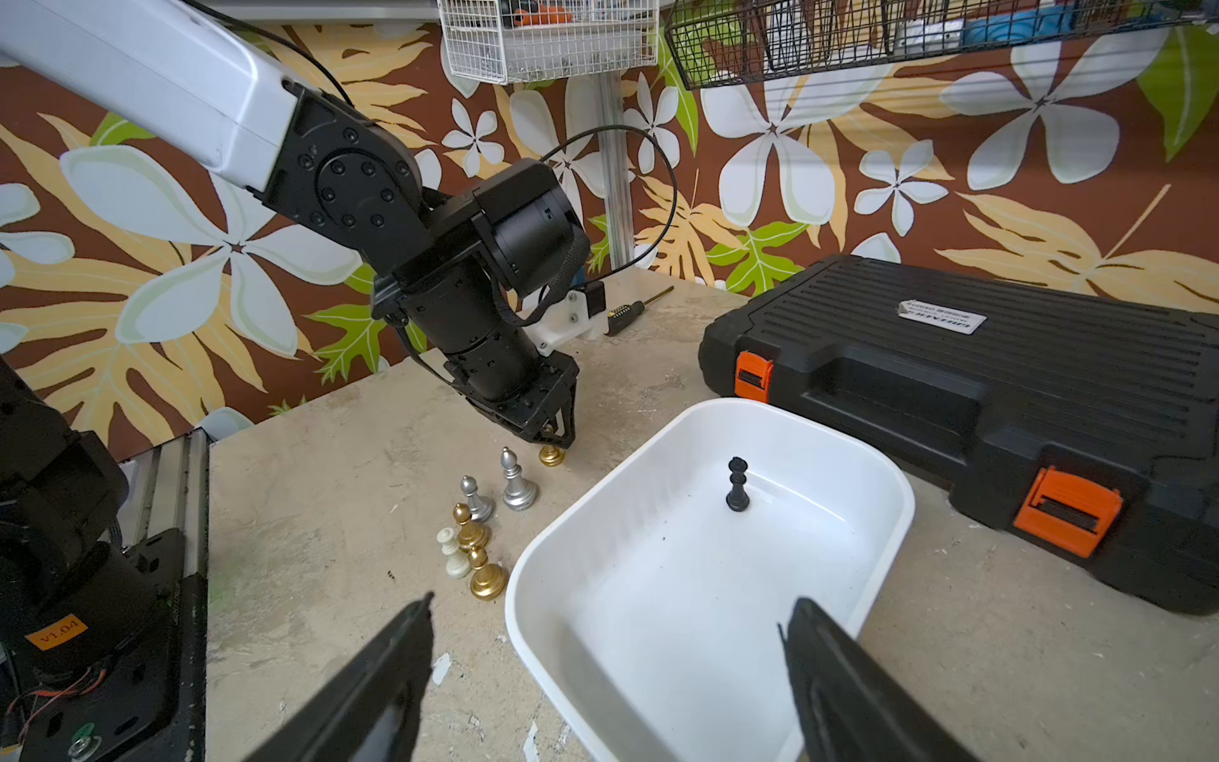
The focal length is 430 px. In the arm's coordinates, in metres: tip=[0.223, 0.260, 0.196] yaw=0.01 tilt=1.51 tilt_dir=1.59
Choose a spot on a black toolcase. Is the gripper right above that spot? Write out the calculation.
Black toolcase: pixel (1060, 408)
Going straight down, the gripper lands: below the picture
Error right in the picture ~ 0.293 m
Error up in the picture ~ 0.183 m
Picture right, in the arm's axes = (cos(yaw), sin(yaw)) = (cos(0.01), sin(0.01)) = (1.000, 0.010)
Picture up, in the arm's axes = (-sin(yaw), cos(yaw)) = (-0.010, 1.000)
Move = error right * picture right + error up * picture up = 0.293 * (1.000, 0.010) + 0.183 * (-0.010, 1.000) = (0.291, 0.186) m
New position = tip + move = (0.223, 0.260) + (0.291, 0.186) = (0.514, 0.446) m
Length of the move = sqrt(0.291**2 + 0.186**2) = 0.345 m
Lined up (within 0.02 m)? 0.345 >= 0.02, so no
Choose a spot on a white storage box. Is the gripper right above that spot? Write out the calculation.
White storage box: pixel (654, 588)
Going straight down, the gripper lands: below the picture
Error right in the picture ~ 0.011 m
Error up in the picture ~ 0.135 m
Picture right, in the arm's axes = (cos(yaw), sin(yaw)) = (cos(0.01), sin(0.01)) = (1.000, 0.010)
Picture up, in the arm's axes = (-sin(yaw), cos(yaw)) = (-0.010, 1.000)
Move = error right * picture right + error up * picture up = 0.011 * (1.000, 0.010) + 0.135 * (-0.010, 1.000) = (0.010, 0.135) m
New position = tip + move = (0.223, 0.260) + (0.010, 0.135) = (0.233, 0.395) m
Length of the move = sqrt(0.010**2 + 0.135**2) = 0.135 m
Lined up (within 0.02 m)? 0.135 >= 0.02, so no
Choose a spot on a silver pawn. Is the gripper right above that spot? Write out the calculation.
Silver pawn: pixel (480, 503)
Going straight down, the gripper lands: below the picture
Error right in the picture ~ -0.133 m
Error up in the picture ~ 0.216 m
Picture right, in the arm's axes = (cos(yaw), sin(yaw)) = (cos(0.01), sin(0.01)) = (1.000, 0.010)
Picture up, in the arm's axes = (-sin(yaw), cos(yaw)) = (-0.010, 1.000)
Move = error right * picture right + error up * picture up = -0.133 * (1.000, 0.010) + 0.216 * (-0.010, 1.000) = (-0.135, 0.215) m
New position = tip + move = (0.223, 0.260) + (-0.135, 0.215) = (0.088, 0.475) m
Length of the move = sqrt((-0.135)**2 + 0.215**2) = 0.254 m
Lined up (within 0.02 m)? 0.254 >= 0.02, so no
